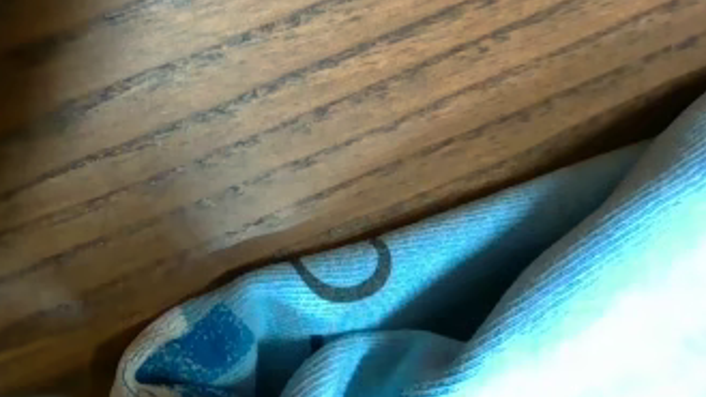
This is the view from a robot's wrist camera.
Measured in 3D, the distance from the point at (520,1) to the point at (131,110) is 5.5 centimetres.
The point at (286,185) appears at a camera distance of 9.5 centimetres.
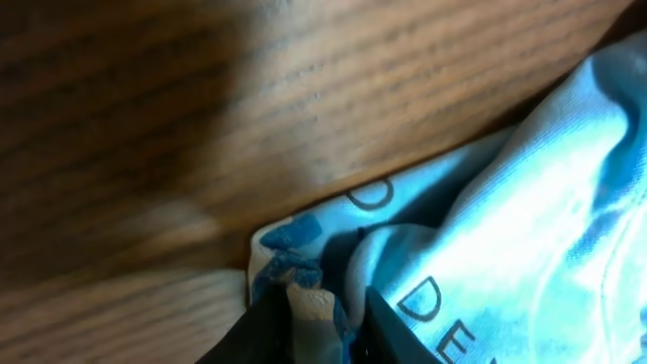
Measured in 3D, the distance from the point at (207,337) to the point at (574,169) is 13.7 centimetres.
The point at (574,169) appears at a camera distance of 11.3 centimetres.
